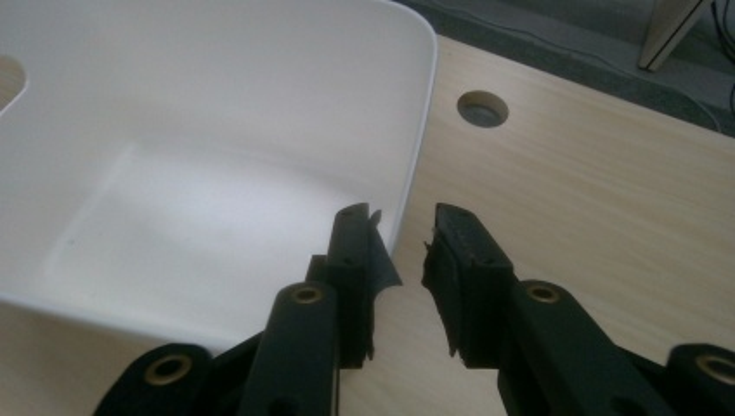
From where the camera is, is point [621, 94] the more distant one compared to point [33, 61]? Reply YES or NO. YES.
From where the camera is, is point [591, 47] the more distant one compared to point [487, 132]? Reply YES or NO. YES.
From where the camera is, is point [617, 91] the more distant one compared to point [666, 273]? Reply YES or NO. YES.
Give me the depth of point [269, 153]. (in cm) 31.6 cm.
